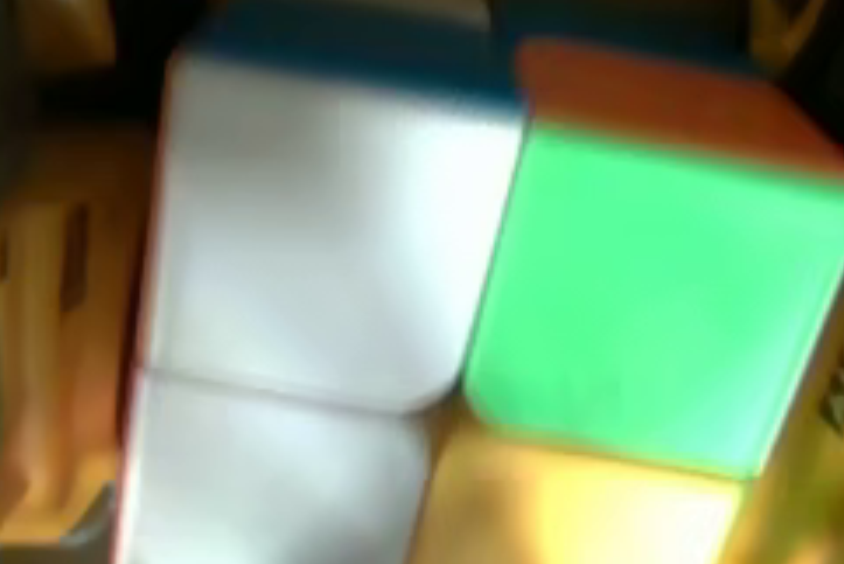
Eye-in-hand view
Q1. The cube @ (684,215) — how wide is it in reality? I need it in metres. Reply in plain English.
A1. Edge to edge, the cube @ (684,215) spans 0.024 metres.

